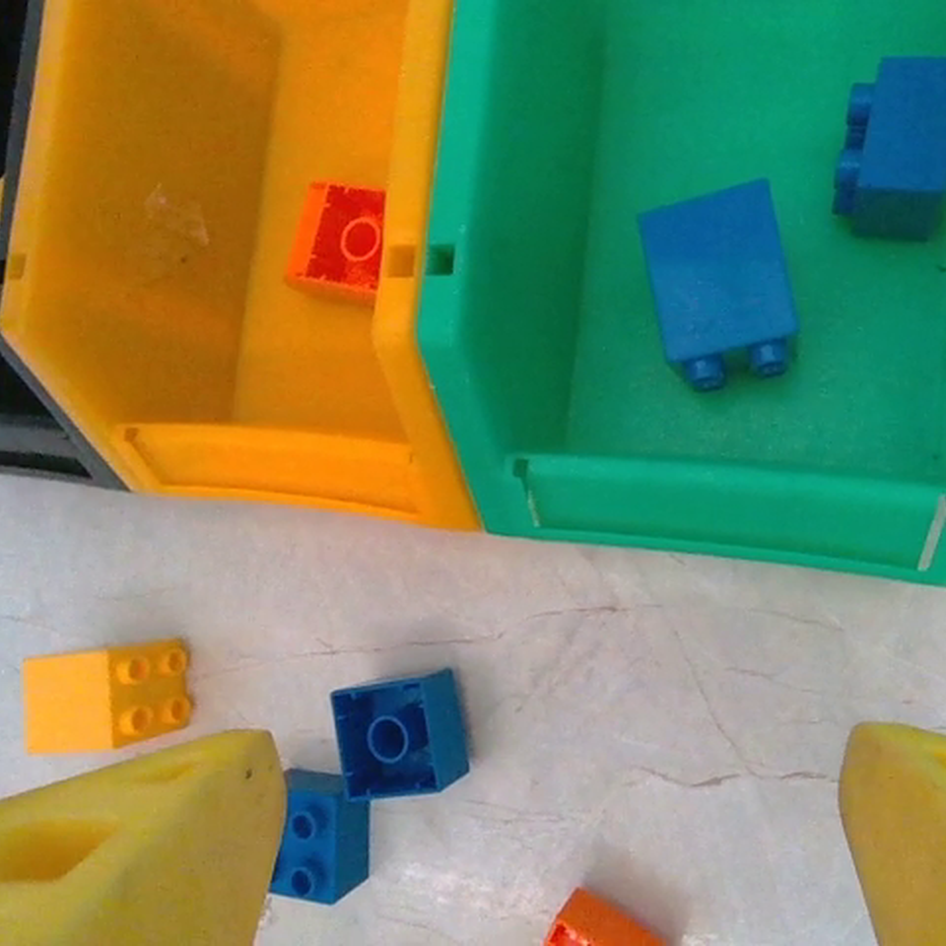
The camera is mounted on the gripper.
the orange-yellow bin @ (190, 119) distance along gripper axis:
19 cm
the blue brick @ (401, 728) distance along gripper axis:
10 cm
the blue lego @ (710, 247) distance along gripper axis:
12 cm
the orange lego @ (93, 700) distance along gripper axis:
12 cm
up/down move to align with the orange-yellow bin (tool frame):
up by 7 cm
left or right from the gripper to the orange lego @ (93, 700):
left
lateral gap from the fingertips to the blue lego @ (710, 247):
right by 4 cm
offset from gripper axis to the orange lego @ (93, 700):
left by 15 cm and down by 10 cm
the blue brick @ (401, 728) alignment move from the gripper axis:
left by 4 cm and down by 10 cm
